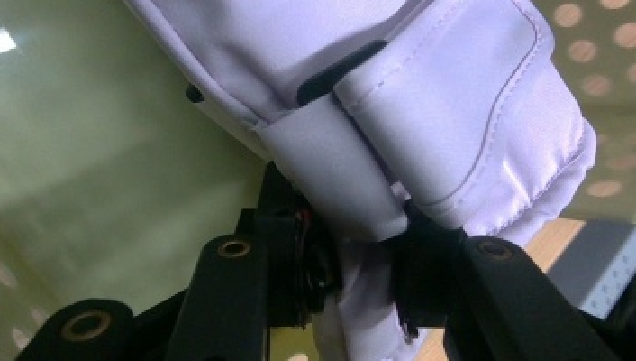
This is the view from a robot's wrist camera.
[request] Tell me the distance from the viewpoint to pixel [318, 152]. Use centimetres. Digits only.
[reply] 7.4
[request] Tell me the distance from the viewpoint to pixel [285, 136]. Use centimetres. Digits only.
[reply] 7.3
[request] Tell me the distance from the viewpoint to pixel [339, 318]. Use centimetres. Digits only.
[reply] 8.5
[request] Tell me the distance from the viewpoint to pixel [436, 240]. Use centimetres. Digits only.
[reply] 7.8
[request] Tell me the distance from the viewpoint to pixel [465, 333]. Use centimetres. Digits only.
[reply] 7.2
